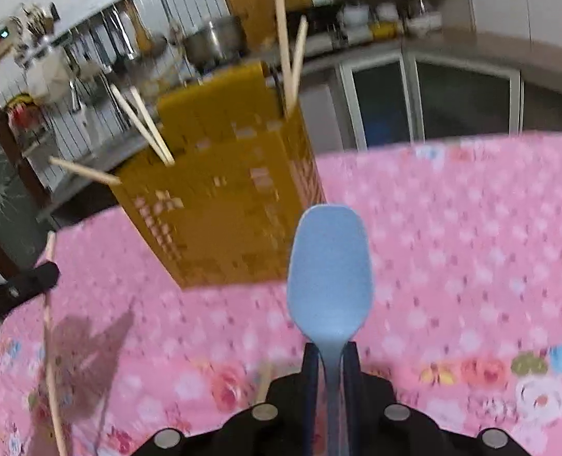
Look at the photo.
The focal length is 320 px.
what's the real distance pixel column 180, row 93 to pixel column 364, row 123
Measure in cm.
=> approx 112 cm
How far away from the viewer does pixel column 502, row 151 sit (cm)?
=> It's 32 cm away.
Find the real distance, not the image one, between pixel column 521, row 259 and pixel column 421, row 222. Measure in cm.
=> Estimated: 10 cm.
distance from pixel column 228, row 184 to pixel column 75, row 358 (cm)?
=> The distance is about 26 cm.
What distance is pixel column 228, row 184 from the camera at (cm)?
=> 22 cm from the camera.
which is deeper pixel column 75, row 358 or pixel column 364, row 123
=> The farther one is pixel column 364, row 123.
So how far away from us is pixel column 421, row 222 in this picture (cm)?
=> It's about 27 cm away.
